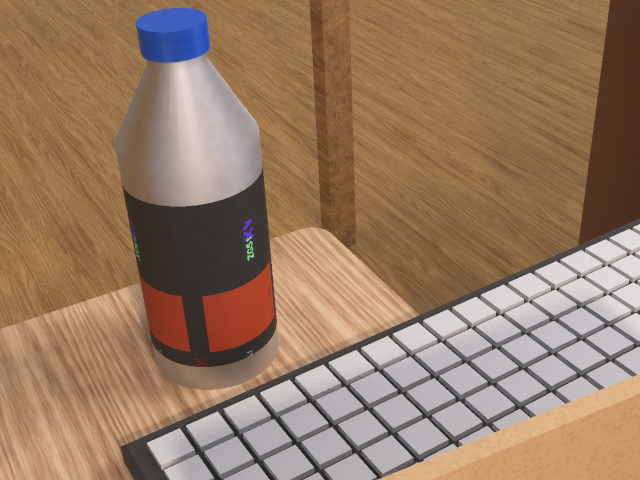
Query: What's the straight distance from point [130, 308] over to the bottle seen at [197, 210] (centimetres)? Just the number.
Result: 13.8
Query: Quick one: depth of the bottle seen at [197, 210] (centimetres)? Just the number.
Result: 39.8
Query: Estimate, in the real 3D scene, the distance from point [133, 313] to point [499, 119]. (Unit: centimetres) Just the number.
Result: 208.4
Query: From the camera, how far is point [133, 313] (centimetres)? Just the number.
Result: 51.1
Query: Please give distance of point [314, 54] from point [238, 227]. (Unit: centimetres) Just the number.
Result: 139.0
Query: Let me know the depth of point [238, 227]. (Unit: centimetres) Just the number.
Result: 41.2
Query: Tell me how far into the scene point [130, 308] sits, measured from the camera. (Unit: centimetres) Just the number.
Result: 51.5
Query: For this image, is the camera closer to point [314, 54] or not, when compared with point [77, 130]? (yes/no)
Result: yes
